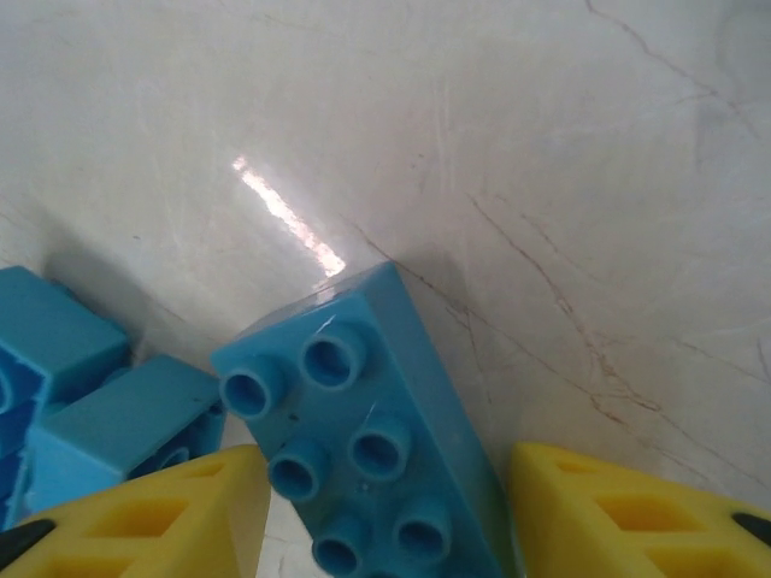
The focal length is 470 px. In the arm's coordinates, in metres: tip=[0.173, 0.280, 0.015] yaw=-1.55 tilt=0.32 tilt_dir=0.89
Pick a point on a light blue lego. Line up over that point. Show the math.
Light blue lego: at (339, 384)
Where the gripper would land: (387, 469)
Gap right in the image ≈ -0.001 m
Gap up in the image ≈ 0.026 m
Image right, in the arm's axes = (cos(yaw), sin(yaw)) = (cos(-1.55), sin(-1.55)) = (0.021, -1.000)
Image up, in the arm's axes = (-sin(yaw), cos(yaw)) = (1.000, 0.021)
Move = gap right * image right + gap up * image up = -0.001 * (0.021, -1.000) + 0.026 * (1.000, 0.021) = (0.026, 0.002) m
Target = tip + move = (0.173, 0.280) + (0.026, 0.002) = (0.199, 0.282) m
Distance to move = sqrt(0.026^2 + 0.002^2) = 0.026 m
Lined up before moving (within 0.02 m)? 0.026 >= 0.02, so no
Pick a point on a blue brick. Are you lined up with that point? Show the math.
Blue brick: at (157, 416)
Where the gripper would land: (387, 469)
Gap right in the image ≈ -0.043 m
Gap up in the image ≈ 0.012 m
Image right, in the arm's axes = (cos(yaw), sin(yaw)) = (cos(-1.55), sin(-1.55)) = (0.021, -1.000)
Image up, in the arm's axes = (-sin(yaw), cos(yaw)) = (1.000, 0.021)
Move = gap right * image right + gap up * image up = -0.043 * (0.021, -1.000) + 0.012 * (1.000, 0.021) = (0.011, 0.043) m
Target = tip + move = (0.173, 0.280) + (0.011, 0.043) = (0.184, 0.323) m
Distance to move = sqrt(0.011^2 + 0.043^2) = 0.044 m
Lined up (within 0.02 m)? 0.044 >= 0.02, so no
